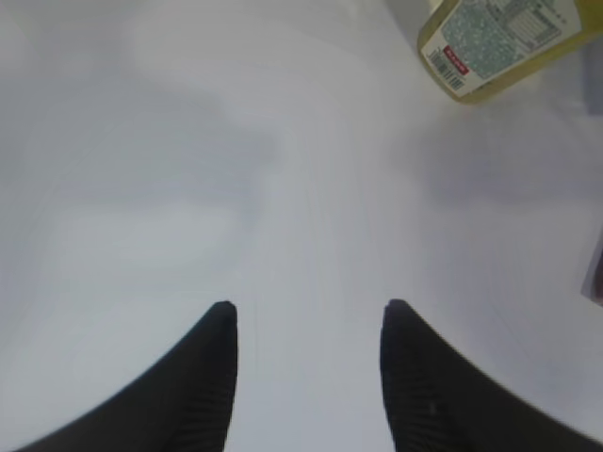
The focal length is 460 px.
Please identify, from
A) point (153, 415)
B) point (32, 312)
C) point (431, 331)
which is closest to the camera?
point (153, 415)

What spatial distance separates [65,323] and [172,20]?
0.182 m

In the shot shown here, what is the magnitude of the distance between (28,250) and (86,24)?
13.1cm

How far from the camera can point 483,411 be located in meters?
0.072

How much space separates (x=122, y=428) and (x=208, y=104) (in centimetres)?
22.2

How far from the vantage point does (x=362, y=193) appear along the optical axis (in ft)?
0.889

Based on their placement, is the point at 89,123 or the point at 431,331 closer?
the point at 431,331

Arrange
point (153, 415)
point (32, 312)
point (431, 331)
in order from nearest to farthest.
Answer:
point (153, 415)
point (431, 331)
point (32, 312)

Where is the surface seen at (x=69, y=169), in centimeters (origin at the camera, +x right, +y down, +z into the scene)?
(-13.0, -2.3, 26.2)

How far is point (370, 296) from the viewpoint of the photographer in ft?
0.889

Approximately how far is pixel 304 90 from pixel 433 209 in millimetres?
103

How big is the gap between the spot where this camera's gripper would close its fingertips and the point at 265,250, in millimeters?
149

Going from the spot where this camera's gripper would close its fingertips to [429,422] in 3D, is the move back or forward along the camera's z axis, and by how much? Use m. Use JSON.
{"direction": "back", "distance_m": 0.037}

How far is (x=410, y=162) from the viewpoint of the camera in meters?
0.273

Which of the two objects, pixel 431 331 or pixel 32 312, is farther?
pixel 32 312

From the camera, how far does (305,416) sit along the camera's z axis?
269 mm

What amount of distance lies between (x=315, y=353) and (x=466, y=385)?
19.8 cm

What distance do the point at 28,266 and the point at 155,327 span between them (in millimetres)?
78

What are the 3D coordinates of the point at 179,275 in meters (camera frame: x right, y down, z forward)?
(-0.070, 0.037, 0.265)

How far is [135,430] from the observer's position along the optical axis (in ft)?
0.216

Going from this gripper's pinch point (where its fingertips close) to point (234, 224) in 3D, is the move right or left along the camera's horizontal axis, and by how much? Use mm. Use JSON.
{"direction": "left", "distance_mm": 41}

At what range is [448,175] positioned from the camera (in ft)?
0.899

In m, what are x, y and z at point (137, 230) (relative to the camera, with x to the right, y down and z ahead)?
(-0.093, 0.011, 0.264)

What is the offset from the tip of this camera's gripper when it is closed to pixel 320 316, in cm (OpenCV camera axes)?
(0.9, 3.0, 14.9)

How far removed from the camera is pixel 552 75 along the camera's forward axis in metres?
0.278

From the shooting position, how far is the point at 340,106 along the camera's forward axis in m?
0.271
